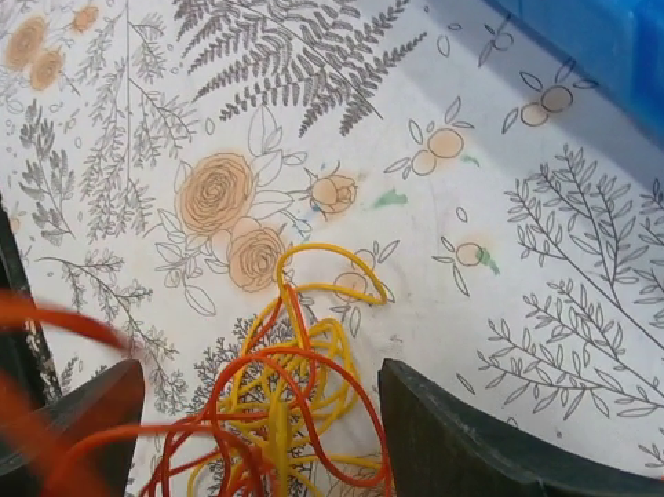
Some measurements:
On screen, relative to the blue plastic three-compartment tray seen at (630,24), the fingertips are lower.
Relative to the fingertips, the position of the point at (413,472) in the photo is lower.
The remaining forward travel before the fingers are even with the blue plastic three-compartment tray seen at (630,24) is 4 cm.
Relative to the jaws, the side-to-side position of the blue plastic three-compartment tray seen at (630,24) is 8 cm to the right.
